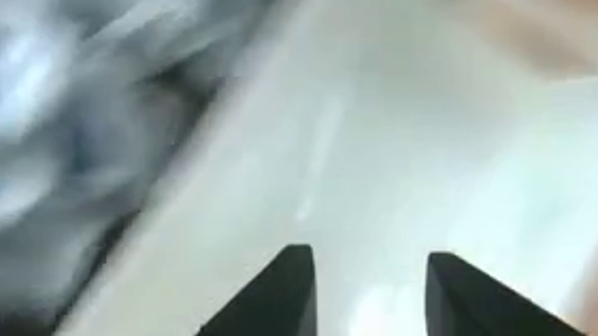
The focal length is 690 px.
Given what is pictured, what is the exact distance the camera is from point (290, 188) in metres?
0.283

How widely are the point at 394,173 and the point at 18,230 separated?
14.9 cm

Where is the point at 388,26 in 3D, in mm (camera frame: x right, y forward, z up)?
(36, 273, 56)

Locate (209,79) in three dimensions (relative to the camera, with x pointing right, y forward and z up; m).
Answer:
(-0.036, 0.282, 0.036)

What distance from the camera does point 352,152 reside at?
28.8 centimetres

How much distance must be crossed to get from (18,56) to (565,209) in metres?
0.220

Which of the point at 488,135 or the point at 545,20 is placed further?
the point at 488,135

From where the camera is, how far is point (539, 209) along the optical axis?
29.2 cm

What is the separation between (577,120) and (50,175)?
19.9cm

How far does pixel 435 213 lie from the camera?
28.8 centimetres

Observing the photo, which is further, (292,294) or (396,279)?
(396,279)

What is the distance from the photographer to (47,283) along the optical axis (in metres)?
0.259

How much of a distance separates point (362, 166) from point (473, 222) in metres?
0.052

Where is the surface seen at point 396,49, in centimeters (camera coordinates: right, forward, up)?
(4.1, 29.1, 5.0)

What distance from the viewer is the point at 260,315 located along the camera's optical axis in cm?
8.1

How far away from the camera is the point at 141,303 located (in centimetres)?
19.8

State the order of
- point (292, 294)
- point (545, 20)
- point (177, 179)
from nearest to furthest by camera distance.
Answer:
point (292, 294)
point (177, 179)
point (545, 20)

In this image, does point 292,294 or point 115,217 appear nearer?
point 292,294

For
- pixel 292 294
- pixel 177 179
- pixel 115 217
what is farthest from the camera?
pixel 115 217

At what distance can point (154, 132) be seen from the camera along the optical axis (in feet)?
0.884

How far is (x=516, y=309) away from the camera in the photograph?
0.272 ft

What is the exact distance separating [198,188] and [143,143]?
7.1 cm

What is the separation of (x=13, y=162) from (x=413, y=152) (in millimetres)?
156
